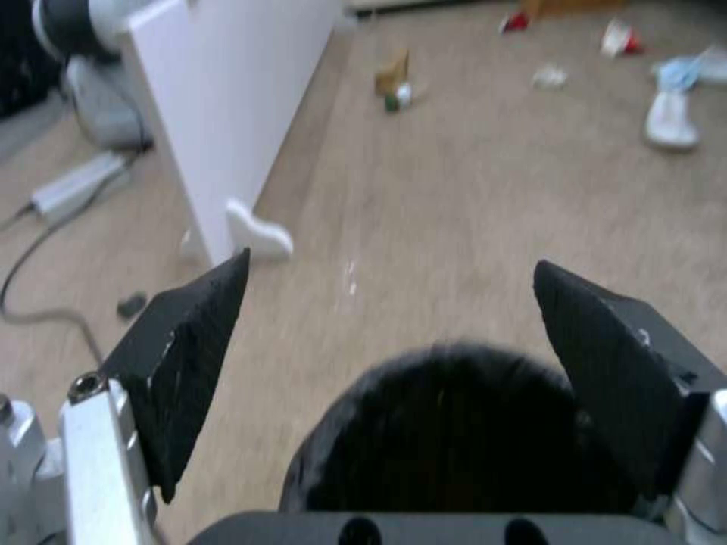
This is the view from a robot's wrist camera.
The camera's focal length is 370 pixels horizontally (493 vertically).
What depth does the camera see point (x=469, y=266) at in millimeters? Format: JSON
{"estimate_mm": 777}
how far point (x=469, y=266) from point (x=460, y=27)
Use millimeters. Format: JSON
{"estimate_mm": 1402}
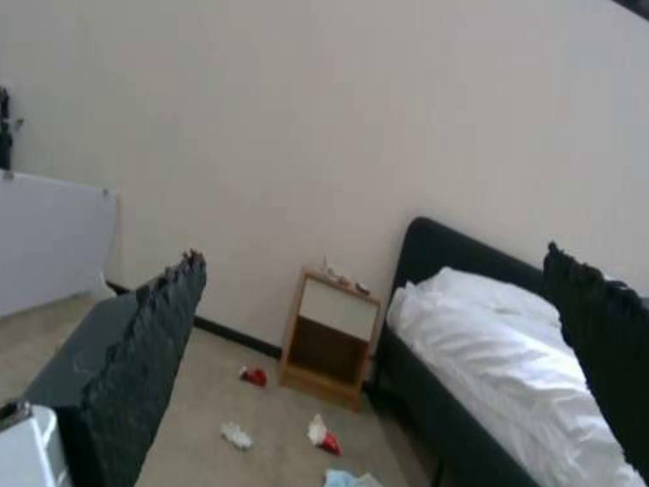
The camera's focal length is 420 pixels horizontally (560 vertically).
What depth does the camera see point (x=69, y=102) at in millimeters? Format: JSON
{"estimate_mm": 2254}
how far point (x=564, y=237) from point (x=472, y=187)
Use millimeters. Format: JSON
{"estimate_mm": 629}
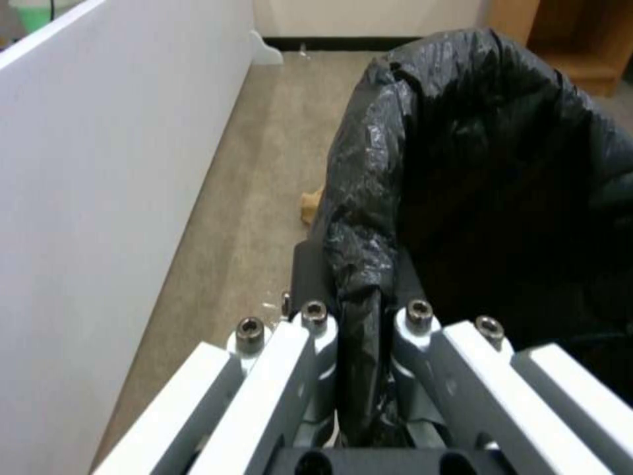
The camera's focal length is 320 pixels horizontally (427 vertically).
What depth does the camera see point (x=115, y=232) at in millimeters? Format: JSON
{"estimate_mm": 536}
how far point (x=487, y=237) from point (x=115, y=232)
Use millimeters. Format: JSON
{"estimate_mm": 560}
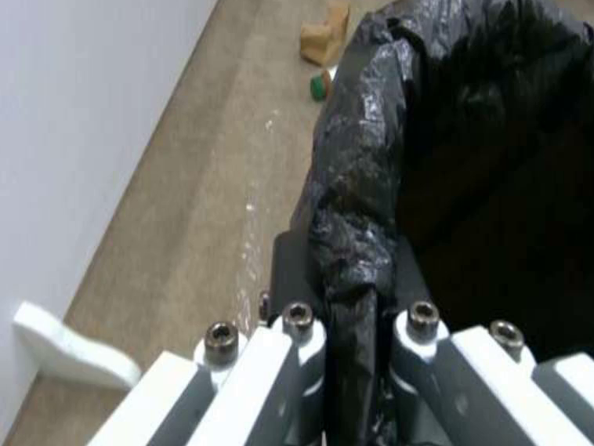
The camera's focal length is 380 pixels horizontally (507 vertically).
What depth does the camera see point (x=335, y=176) at in millimeters? Format: JSON
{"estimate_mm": 112}
how far point (x=559, y=220) from point (x=512, y=135)
Use millimeters. Format: JSON
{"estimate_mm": 47}
